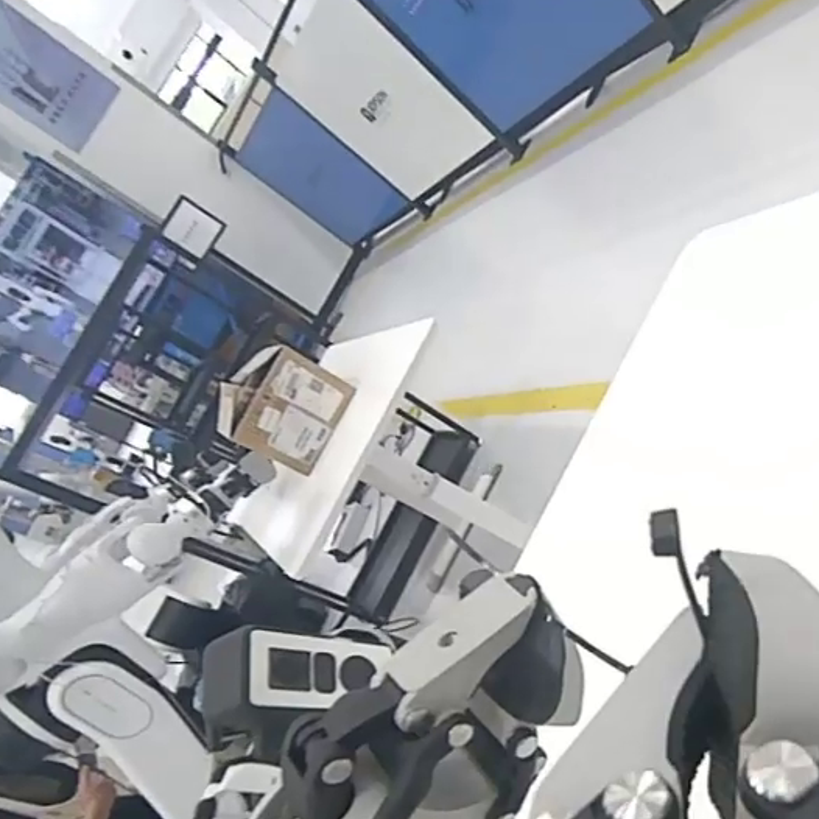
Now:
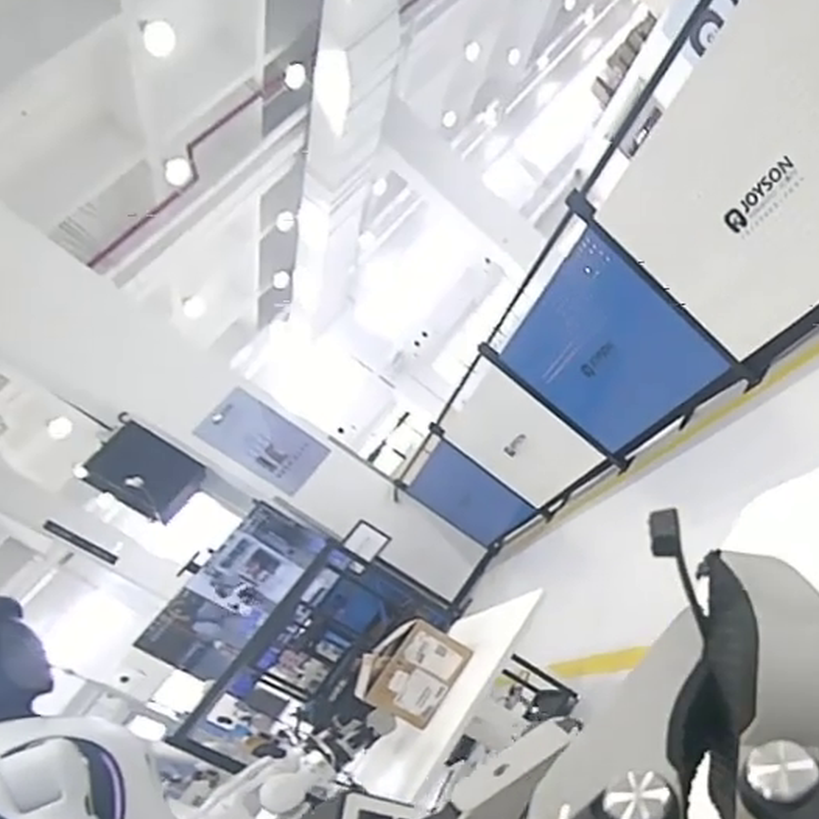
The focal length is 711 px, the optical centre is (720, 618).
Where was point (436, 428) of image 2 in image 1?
[264, 68]
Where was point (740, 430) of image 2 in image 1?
[665, 118]
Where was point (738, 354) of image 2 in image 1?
[661, 1]
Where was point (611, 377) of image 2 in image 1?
[495, 17]
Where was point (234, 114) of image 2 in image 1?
out of view
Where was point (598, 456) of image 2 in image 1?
[485, 135]
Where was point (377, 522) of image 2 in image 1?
[203, 200]
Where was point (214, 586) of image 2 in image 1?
[1, 273]
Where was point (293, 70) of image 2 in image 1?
out of view
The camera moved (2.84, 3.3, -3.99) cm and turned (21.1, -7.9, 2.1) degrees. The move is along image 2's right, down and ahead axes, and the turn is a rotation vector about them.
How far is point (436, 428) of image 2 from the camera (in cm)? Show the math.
Same point in image 1: (264, 68)
Lens distortion: too large to triangulate
Depth ≈ 430.1 cm
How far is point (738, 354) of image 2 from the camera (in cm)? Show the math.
Same point in image 1: (661, 1)
Lens distortion: too large to triangulate
Depth ≈ 296.8 cm
